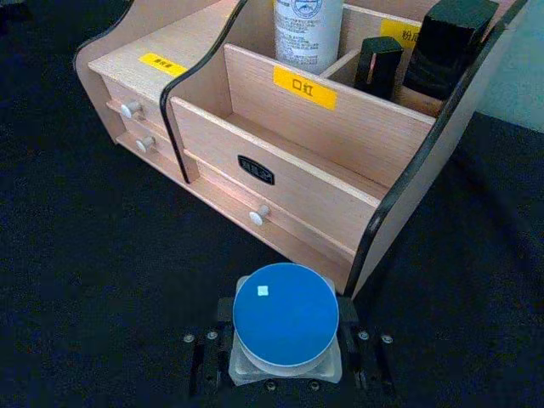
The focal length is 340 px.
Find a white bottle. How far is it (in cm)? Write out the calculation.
Position in the image: (308, 29)
Edge pixels: (274, 37), (339, 37)
Size in pixels = 339 - 274 = 65 px
Actual size ≈ 4.4 cm
Distance from the camera = focal length · actual size / size in pixels = 340 · 4.4 / 65 = 23.0 cm
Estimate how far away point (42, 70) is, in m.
0.450
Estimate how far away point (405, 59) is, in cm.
22.1
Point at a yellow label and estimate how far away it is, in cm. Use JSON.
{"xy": [305, 87], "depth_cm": 21.9}
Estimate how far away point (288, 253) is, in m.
0.249
